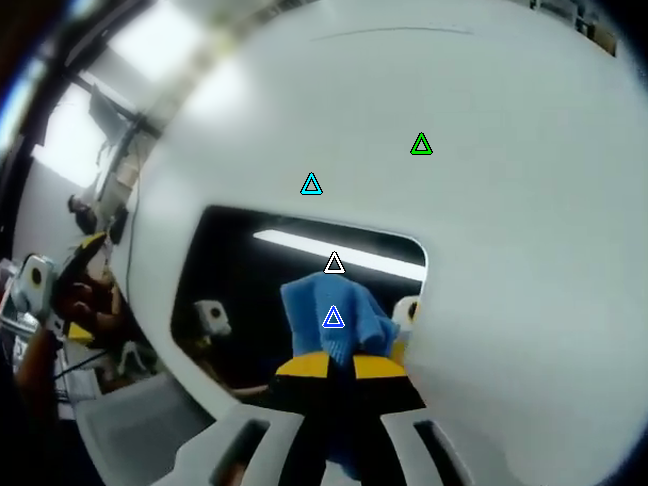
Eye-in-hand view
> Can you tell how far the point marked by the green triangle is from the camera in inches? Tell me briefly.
The camera is 5.9 inches from the point marked by the green triangle.
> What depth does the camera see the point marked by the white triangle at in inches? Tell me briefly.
It's roughly 5.8 inches from the lens.
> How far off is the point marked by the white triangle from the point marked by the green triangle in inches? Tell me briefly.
The distance is about 4.5 inches.
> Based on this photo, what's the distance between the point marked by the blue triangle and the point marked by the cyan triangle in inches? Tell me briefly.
Just about 4.4 inches.
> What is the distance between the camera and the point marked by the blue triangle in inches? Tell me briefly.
4.2 inches or so.
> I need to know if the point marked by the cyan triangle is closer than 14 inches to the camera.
Yes.
